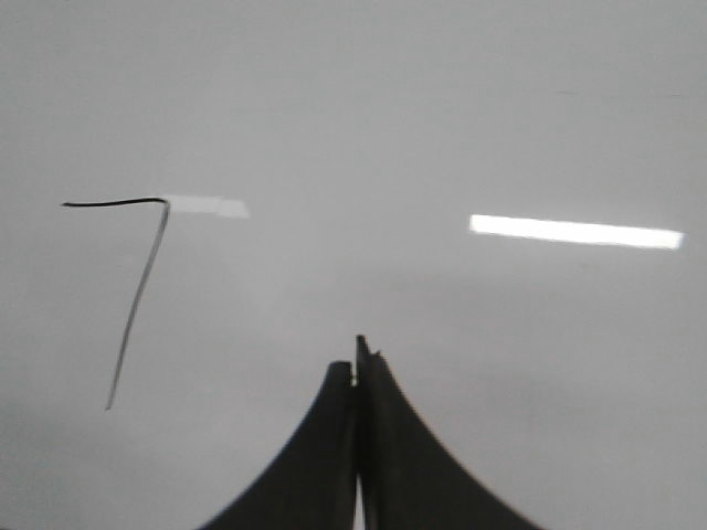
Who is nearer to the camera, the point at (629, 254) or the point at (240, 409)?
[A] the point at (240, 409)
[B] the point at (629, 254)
[B] the point at (629, 254)
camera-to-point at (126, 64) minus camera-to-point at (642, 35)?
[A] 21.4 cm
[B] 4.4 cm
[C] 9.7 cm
[C] 9.7 cm
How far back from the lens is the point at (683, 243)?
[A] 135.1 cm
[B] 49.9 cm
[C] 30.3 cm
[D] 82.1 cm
[C] 30.3 cm
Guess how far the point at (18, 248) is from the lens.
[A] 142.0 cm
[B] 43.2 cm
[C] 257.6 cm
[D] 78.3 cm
[B] 43.2 cm
